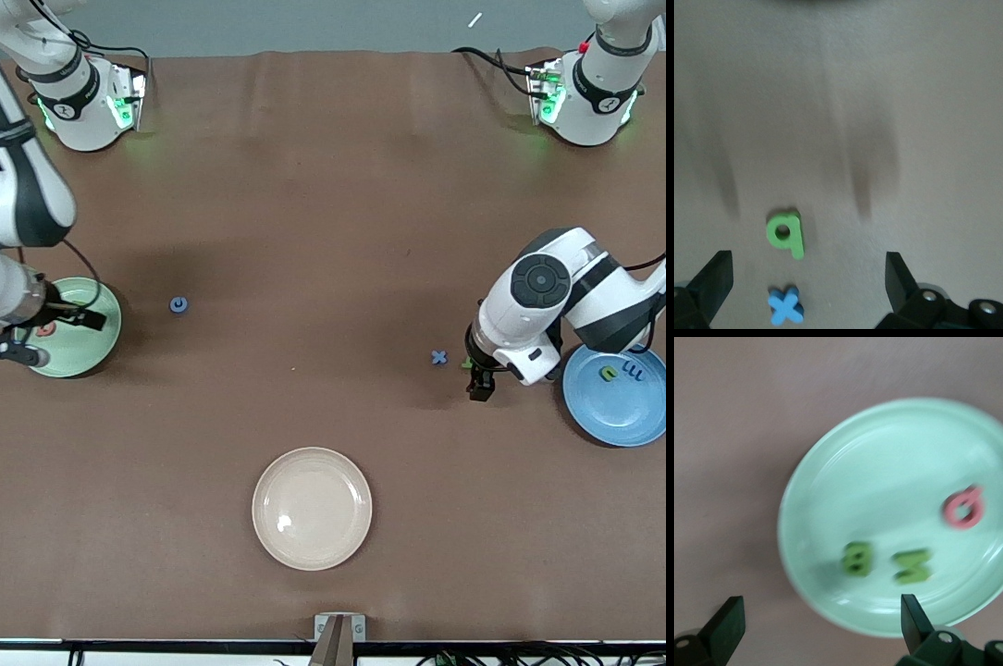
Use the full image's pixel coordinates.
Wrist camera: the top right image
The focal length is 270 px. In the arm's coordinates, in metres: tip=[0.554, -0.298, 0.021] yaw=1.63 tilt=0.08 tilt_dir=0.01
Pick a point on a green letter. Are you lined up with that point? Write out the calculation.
Green letter: pixel (786, 235)
Spot straight below the gripper: (811, 246)
Offset right in the picture ≈ -0.017 m
Offset up in the picture ≈ 0.010 m
Picture right, in the arm's axes = (cos(yaw), sin(yaw)) = (cos(1.63), sin(1.63)) = (-0.059, 0.998)
Picture up, in the arm's axes = (-sin(yaw), cos(yaw)) = (-0.998, -0.059)
Move = offset right × picture right + offset up × picture up = -0.017 × (-0.059, 0.998) + 0.010 × (-0.998, -0.059) = (-0.009, -0.018) m
New position = tip + move = (0.554, -0.298) + (-0.009, -0.018) = (0.545, -0.316) m
Length of the move = √((-0.009)² + (-0.018)²) = 0.02012 m
Lined up (within 0.02 m)? 0.02012 ≥ 0.02, so no
